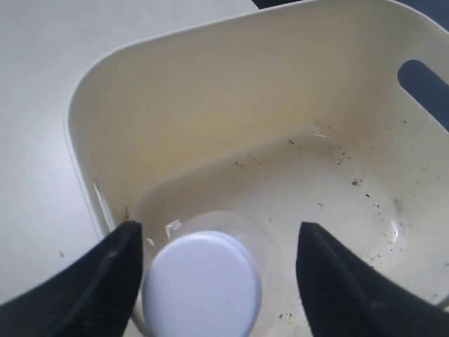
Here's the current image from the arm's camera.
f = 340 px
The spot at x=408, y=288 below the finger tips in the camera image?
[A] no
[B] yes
B
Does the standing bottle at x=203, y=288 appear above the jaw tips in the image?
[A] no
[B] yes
A
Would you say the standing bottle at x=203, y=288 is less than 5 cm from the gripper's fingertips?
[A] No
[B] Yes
B
